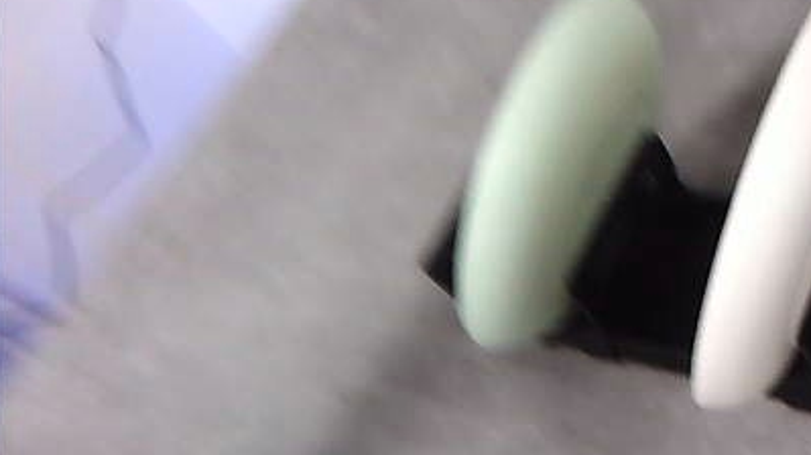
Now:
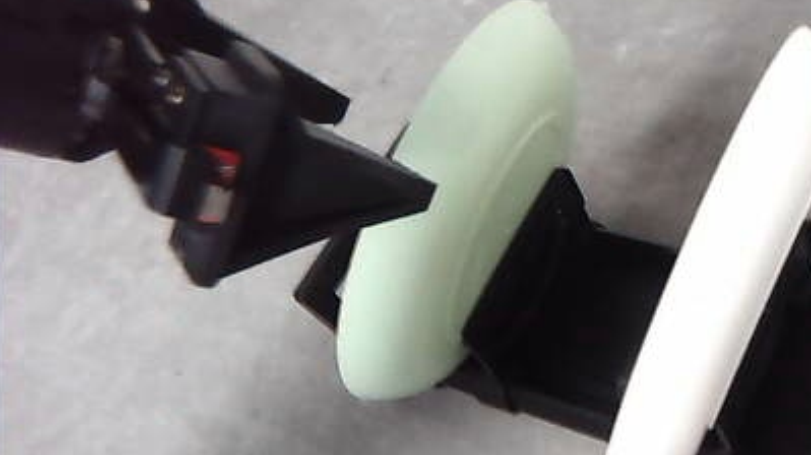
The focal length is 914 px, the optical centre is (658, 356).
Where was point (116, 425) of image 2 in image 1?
[277, 402]
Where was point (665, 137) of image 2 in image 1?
[750, 107]
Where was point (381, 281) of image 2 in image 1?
[491, 225]
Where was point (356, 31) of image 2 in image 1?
[470, 49]
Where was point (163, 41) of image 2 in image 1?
moved
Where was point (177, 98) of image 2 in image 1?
moved
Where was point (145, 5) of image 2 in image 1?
moved
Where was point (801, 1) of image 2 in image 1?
out of view
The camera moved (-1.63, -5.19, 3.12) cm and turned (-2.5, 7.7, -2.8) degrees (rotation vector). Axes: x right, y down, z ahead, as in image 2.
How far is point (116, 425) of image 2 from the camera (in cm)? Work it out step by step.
Same point in image 1: (277, 402)
Lens distortion: small
Corrected for the turn = (277, 402) rotated by (2.5, -7.7, 2.8) degrees = (123, 341)
Shift in y = 341 - 425 = -84 px
Pixels from centre = 341 - 356 = -15 px
Depth = (focal length × move down - pixels from centre × move ahead) / shift = (914 × (-5.19) - (-15) × 3.12) / (-84) = (-4743.66 - (-46.8)) / (-84) = -4696.86 / (-84) = 55.9 cm
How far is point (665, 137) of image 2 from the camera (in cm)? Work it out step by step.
Same point in image 1: (750, 107)
Lens distortion: small
Corrected for the turn = (750, 107) rotated by (2.5, -7.7, 2.8) degrees = (640, 67)
Shift in y = 67 - 137 = -70 px
Pixels from centre = 67 - 356 = -289 px
Depth = (focal length × move down - pixels from centre × move ahead) / shift = (914 × (-5.19) - (-289) × 3.12) / (-70) = (-4743.66 - (-901.68)) / (-70) = -3841.98 / (-70) = 54.9 cm
